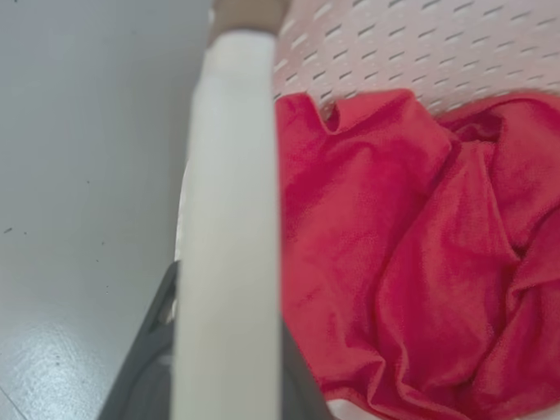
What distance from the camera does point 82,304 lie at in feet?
0.578

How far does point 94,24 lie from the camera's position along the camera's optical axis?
0.191 m

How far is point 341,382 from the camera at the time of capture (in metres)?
0.168

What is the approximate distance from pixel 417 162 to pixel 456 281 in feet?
0.173

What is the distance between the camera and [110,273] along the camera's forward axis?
0.182 meters

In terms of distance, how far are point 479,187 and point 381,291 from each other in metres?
0.059

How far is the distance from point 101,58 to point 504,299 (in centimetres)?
21.1

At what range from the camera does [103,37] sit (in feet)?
0.630

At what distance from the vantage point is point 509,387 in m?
0.166

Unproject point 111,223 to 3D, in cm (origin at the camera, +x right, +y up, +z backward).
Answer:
(-8.1, -0.6, -18.4)

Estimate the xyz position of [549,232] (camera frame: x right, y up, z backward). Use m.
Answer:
(0.107, -0.009, -0.174)

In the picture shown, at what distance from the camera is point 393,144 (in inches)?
7.21

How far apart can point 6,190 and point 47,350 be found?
0.255ft

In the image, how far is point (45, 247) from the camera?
0.568 ft

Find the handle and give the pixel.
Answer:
[229,174]
